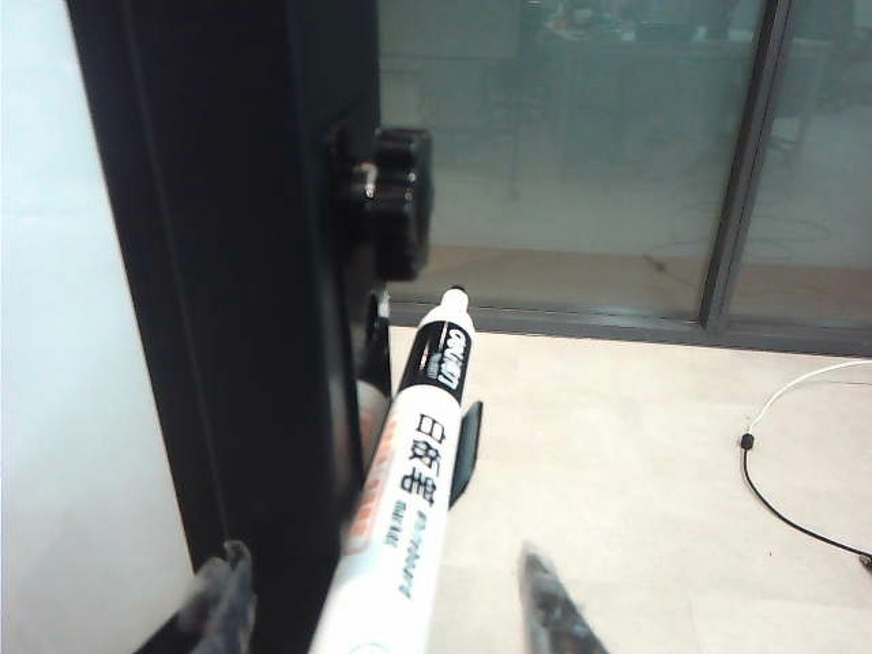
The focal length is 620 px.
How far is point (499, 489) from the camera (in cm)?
119.6
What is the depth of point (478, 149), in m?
1.431
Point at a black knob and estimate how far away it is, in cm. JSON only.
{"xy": [391, 184], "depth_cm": 7.9}
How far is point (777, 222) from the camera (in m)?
1.454
